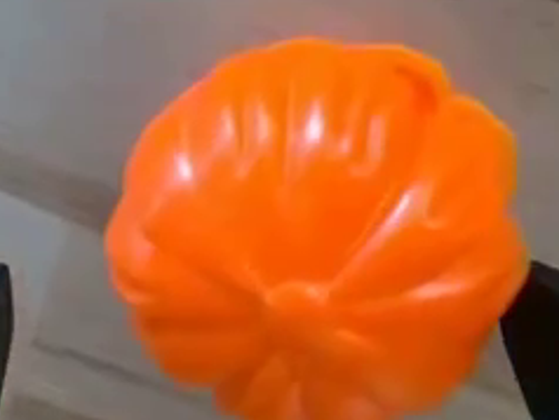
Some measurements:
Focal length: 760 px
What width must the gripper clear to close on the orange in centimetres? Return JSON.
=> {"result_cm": 4.9}
